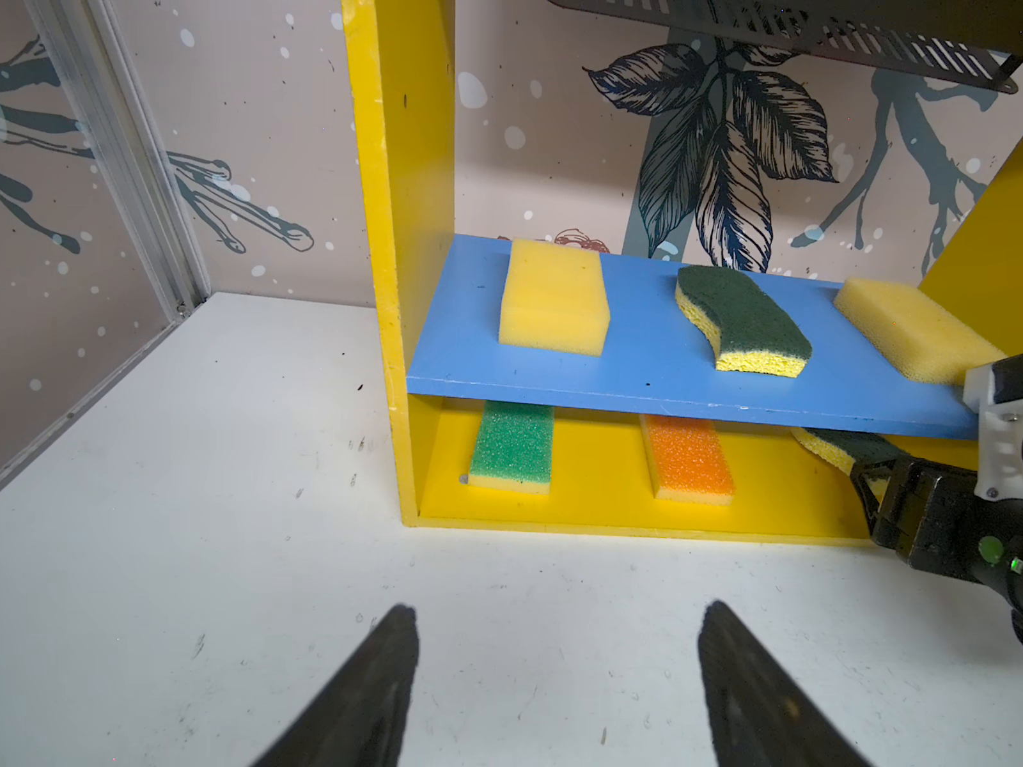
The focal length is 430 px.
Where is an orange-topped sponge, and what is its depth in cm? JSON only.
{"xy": [688, 457], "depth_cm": 39.4}
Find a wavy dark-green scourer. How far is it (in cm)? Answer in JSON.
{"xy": [741, 321], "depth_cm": 30.6}
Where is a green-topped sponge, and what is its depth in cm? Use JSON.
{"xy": [514, 451], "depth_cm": 36.9}
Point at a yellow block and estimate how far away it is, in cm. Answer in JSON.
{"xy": [552, 302], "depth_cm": 28.0}
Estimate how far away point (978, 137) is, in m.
0.52
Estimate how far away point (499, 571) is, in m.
0.32
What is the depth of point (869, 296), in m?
0.37
